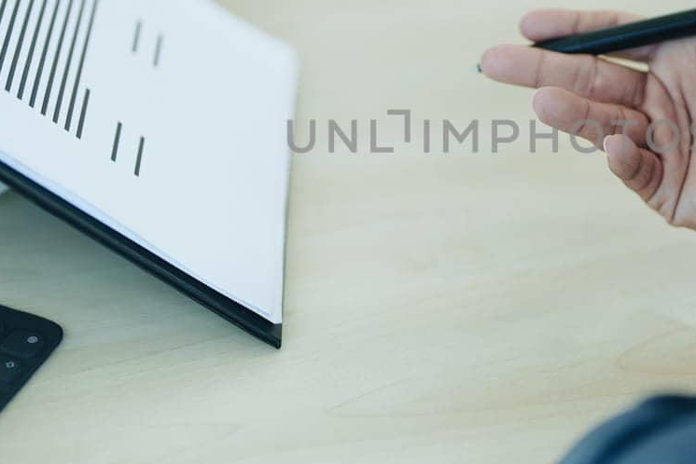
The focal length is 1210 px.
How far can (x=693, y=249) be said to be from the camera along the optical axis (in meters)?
0.70

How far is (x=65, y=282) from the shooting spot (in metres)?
0.70

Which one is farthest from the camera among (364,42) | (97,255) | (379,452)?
(364,42)

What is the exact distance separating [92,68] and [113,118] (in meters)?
0.04

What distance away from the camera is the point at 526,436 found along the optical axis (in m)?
0.60

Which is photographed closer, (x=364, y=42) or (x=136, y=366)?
(x=136, y=366)

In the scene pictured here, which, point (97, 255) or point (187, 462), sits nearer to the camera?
point (187, 462)

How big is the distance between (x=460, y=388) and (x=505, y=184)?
17 cm

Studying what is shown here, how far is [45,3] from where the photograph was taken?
71cm

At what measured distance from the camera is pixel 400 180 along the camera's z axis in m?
0.76

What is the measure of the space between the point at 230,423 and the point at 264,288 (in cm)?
8

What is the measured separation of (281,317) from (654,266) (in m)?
0.21

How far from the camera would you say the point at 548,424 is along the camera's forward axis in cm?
61

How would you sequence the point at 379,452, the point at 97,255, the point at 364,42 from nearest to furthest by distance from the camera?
1. the point at 379,452
2. the point at 97,255
3. the point at 364,42

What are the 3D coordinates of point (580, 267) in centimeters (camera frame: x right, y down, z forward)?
(13, 2, 69)

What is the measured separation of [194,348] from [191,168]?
0.11 metres

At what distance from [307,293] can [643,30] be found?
25 centimetres

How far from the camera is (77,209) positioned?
64cm

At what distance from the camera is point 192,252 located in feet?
2.15

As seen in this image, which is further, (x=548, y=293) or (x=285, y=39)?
(x=285, y=39)

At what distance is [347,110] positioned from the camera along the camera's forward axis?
82cm

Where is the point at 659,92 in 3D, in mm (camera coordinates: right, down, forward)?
(192, -86, 730)

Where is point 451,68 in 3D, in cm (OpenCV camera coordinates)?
(7, -11, 85)
